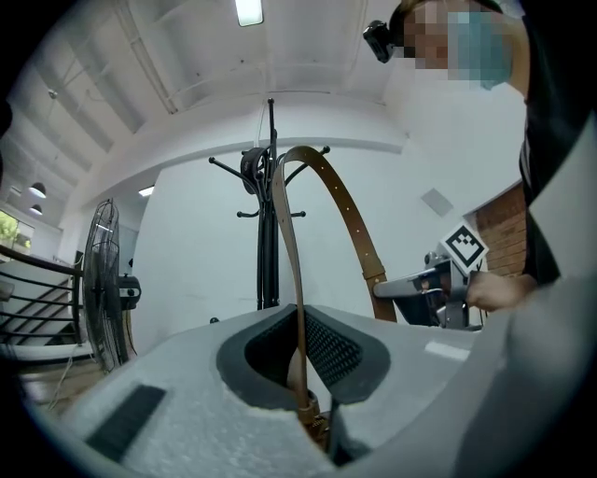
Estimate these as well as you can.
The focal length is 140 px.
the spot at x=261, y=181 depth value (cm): 30.8
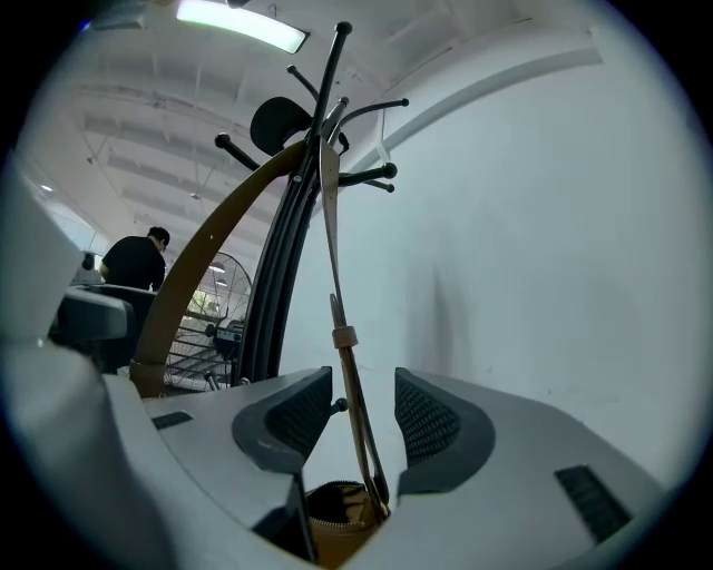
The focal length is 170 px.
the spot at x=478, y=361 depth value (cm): 28.3
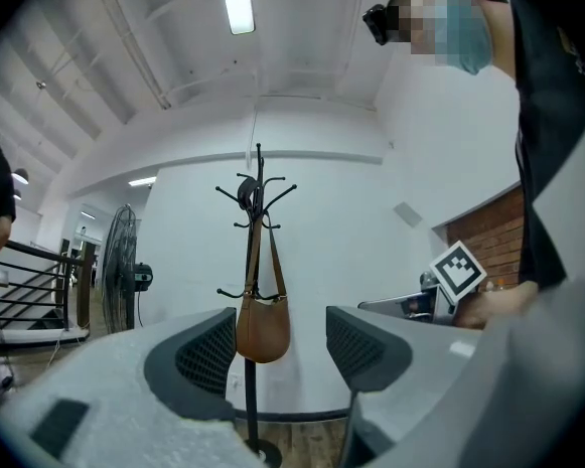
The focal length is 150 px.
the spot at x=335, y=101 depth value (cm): 154.4
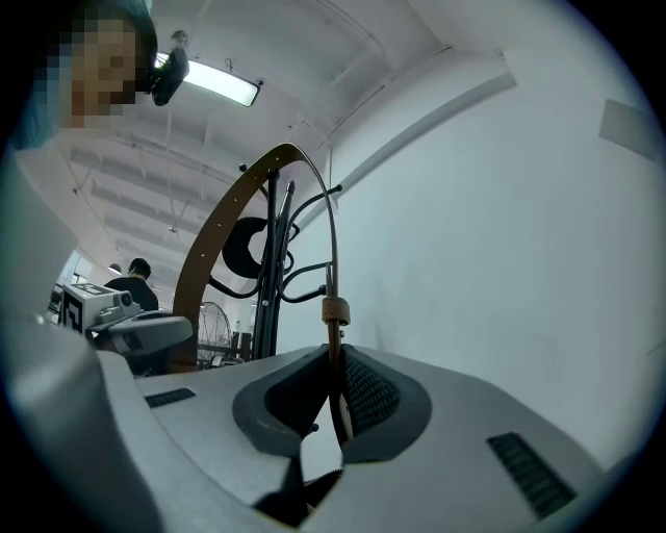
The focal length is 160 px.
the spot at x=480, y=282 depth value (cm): 31.4
